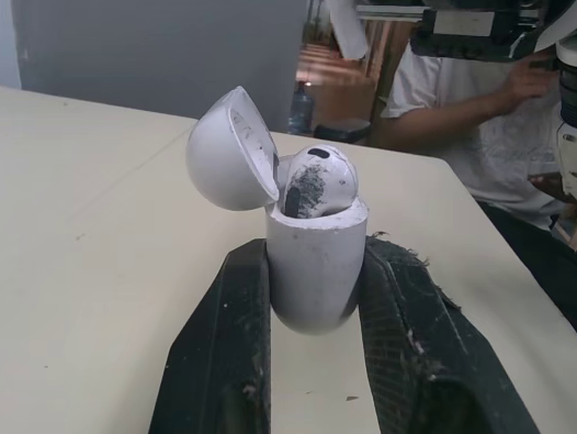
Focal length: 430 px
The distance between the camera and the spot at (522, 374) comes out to 25.8 cm.
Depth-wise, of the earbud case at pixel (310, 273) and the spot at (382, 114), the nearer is the earbud case at pixel (310, 273).
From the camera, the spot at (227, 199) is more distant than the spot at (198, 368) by 2.1 cm.
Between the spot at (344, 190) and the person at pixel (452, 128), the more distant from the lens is the person at pixel (452, 128).
